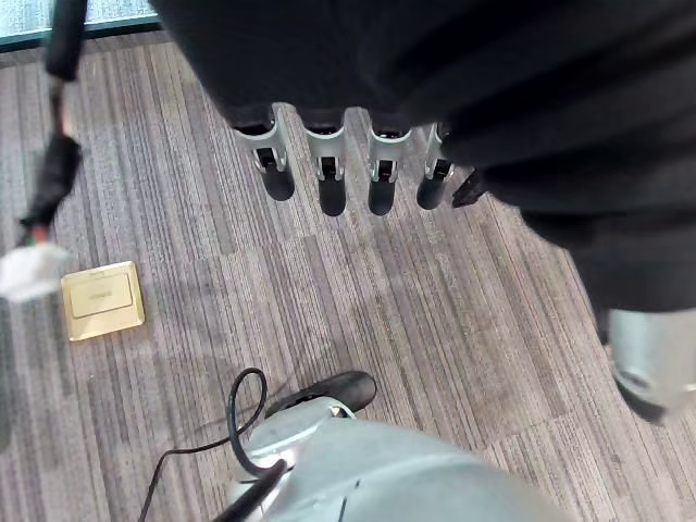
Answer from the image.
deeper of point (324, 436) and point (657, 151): Point (324, 436)
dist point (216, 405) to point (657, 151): 595 millimeters
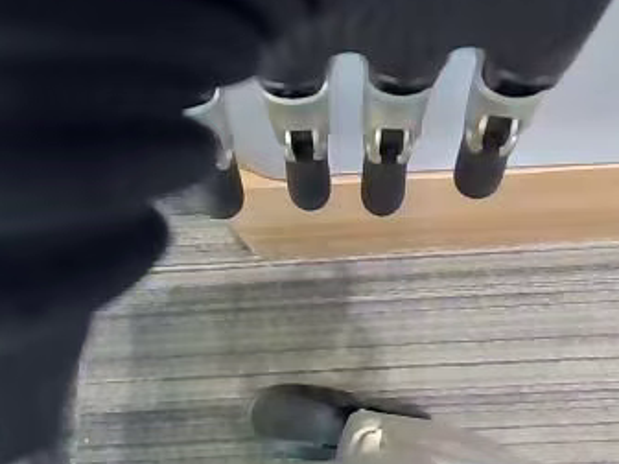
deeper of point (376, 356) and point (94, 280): Point (376, 356)
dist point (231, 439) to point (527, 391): 278 millimeters
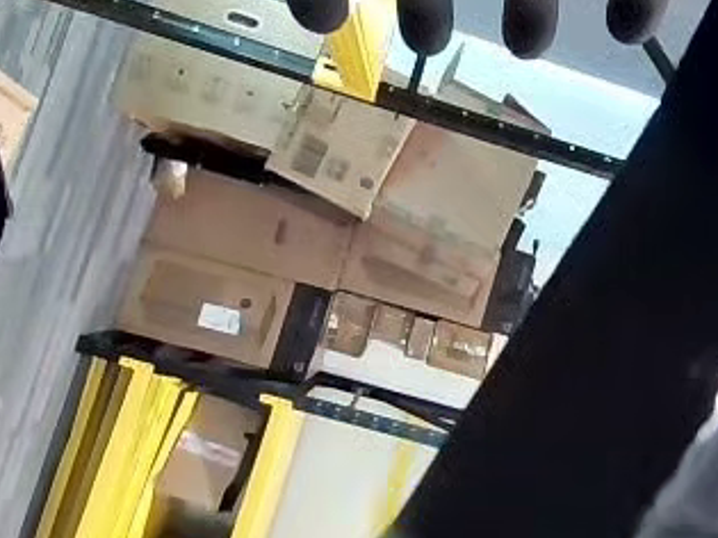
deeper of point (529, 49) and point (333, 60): Point (333, 60)
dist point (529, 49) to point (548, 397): 113 millimeters
